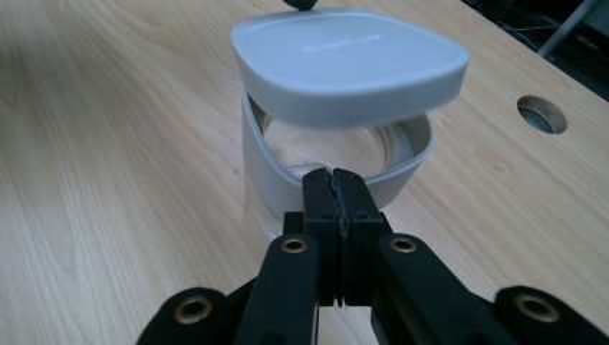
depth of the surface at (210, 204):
21.1 centimeters.
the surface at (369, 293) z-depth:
7.8 centimeters.
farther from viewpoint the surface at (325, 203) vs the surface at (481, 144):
The surface at (481, 144).
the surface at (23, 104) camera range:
23.4 centimeters.
